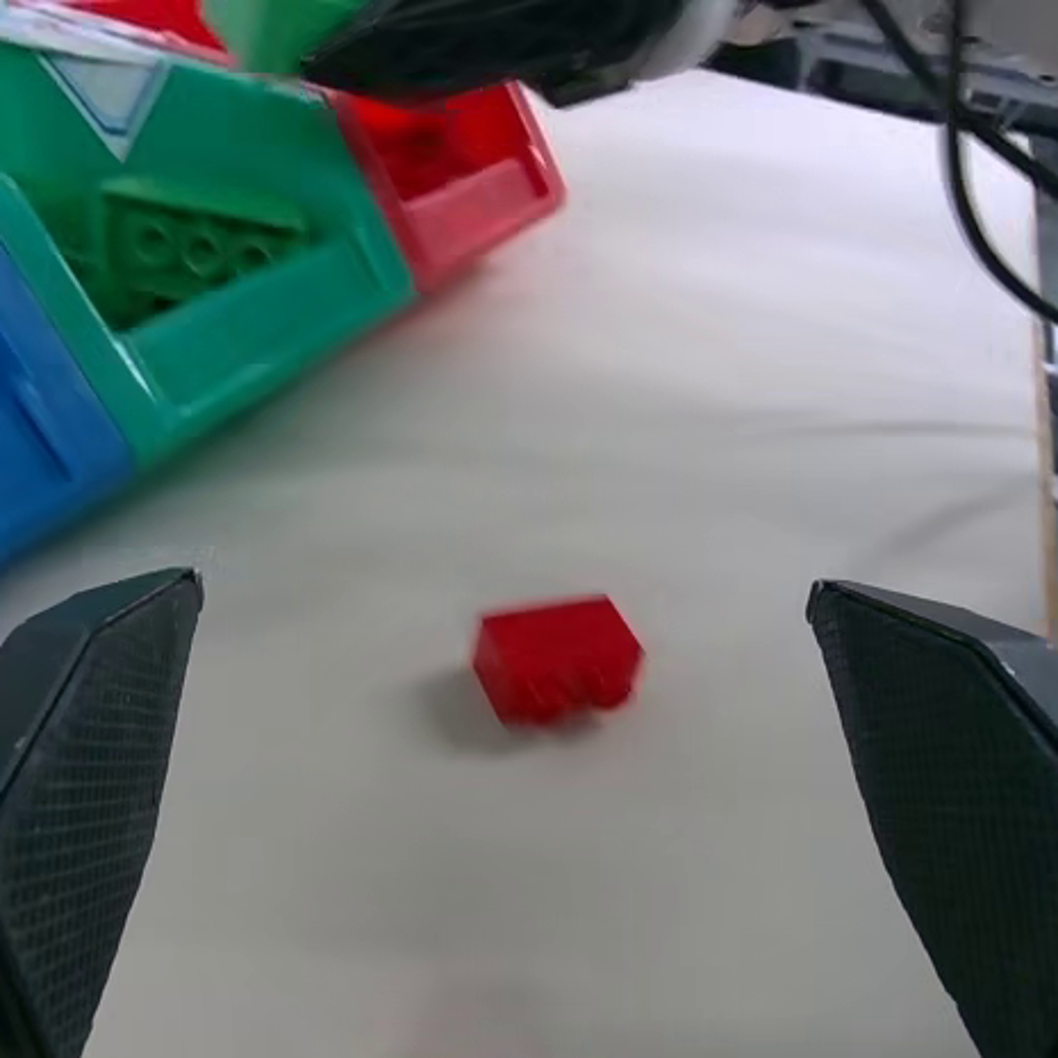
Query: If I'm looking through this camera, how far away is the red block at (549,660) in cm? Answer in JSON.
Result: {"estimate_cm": 18.9}
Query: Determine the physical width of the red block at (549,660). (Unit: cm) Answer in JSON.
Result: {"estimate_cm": 2.5}
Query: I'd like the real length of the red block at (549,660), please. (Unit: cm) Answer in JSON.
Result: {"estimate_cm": 3.5}
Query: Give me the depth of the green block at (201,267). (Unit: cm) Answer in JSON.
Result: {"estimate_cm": 27.2}
